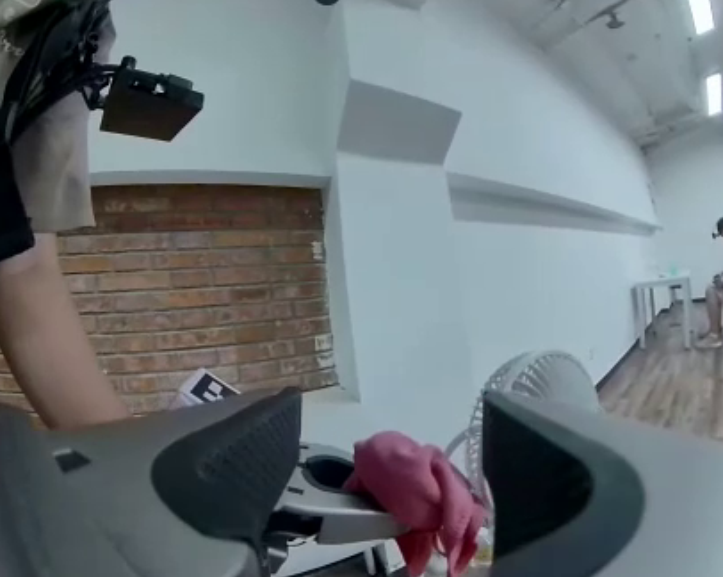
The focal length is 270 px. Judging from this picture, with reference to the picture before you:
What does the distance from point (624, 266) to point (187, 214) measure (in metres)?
3.45

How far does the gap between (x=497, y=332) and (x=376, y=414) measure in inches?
30.04

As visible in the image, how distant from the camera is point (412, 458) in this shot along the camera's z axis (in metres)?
0.16

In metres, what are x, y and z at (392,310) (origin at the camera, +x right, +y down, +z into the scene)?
(0.087, 0.064, 0.758)

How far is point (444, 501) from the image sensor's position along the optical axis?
14.1 centimetres

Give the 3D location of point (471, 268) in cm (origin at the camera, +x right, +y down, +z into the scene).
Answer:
(48.7, -8.6, 113.1)

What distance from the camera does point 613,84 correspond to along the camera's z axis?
180.1 centimetres

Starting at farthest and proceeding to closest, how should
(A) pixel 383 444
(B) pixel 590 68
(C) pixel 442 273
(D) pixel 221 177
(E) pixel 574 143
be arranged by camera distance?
1. (B) pixel 590 68
2. (E) pixel 574 143
3. (C) pixel 442 273
4. (D) pixel 221 177
5. (A) pixel 383 444

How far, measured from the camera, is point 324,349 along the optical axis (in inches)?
34.51

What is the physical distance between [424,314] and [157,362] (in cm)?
79.6

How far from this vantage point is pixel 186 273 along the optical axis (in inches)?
28.72

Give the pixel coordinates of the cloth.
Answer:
(415, 490)

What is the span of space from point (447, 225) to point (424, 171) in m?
0.20

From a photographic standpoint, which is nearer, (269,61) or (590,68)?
(269,61)

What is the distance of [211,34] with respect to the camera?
2.042ft

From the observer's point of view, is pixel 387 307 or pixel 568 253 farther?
pixel 568 253

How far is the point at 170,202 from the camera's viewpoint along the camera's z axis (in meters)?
0.71

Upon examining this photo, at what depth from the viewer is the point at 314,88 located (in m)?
0.76
